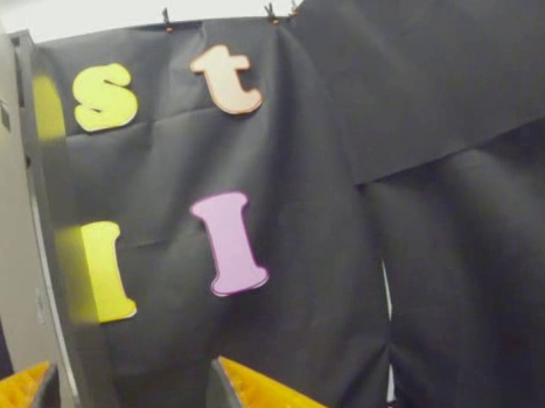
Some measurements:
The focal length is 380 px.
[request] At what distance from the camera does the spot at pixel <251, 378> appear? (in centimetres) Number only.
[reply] 12.8
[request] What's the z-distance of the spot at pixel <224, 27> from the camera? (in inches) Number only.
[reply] 42.4
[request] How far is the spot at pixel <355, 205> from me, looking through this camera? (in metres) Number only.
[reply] 1.014
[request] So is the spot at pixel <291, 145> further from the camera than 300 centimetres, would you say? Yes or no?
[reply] No
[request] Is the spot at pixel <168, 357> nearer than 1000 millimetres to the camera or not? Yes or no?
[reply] Yes
